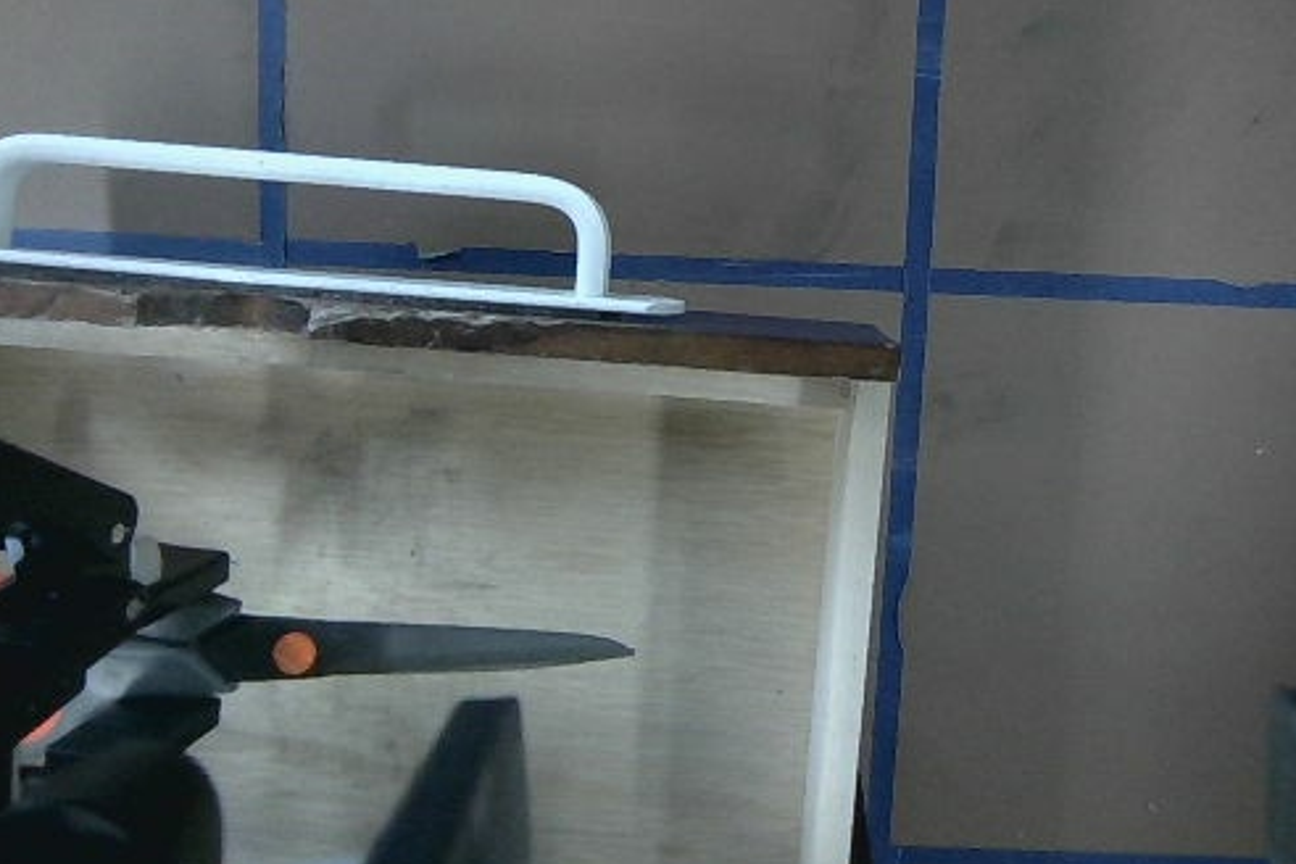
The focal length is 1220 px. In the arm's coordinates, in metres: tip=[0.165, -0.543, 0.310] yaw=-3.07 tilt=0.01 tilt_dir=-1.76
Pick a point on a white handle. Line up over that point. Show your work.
White handle: at (3, 164)
Going straight down, the gripper lands at: (843, 449)
Error right in the picture ≈ -0.214 m
Error up in the picture ≈ 0.077 m
Picture right, in the arm's axes = (cos(yaw), sin(yaw)) = (cos(-3.07), sin(-3.07)) = (-0.997, -0.072)
Picture up, in the arm's axes = (-sin(yaw), cos(yaw)) = (0.072, -0.997)
Move = error right × picture right + error up × picture up = -0.214 × (-0.997, -0.072) + 0.077 × (0.072, -0.997) = (0.219, -0.061) m
New position = tip + move = (0.165, -0.543) + (0.219, -0.061) = (0.384, -0.604) m
Distance to move = √(0.219² + (-0.061)²) = 0.227 m
Already lined up (within 0.02 m)? 0.227 ≥ 0.02, so no
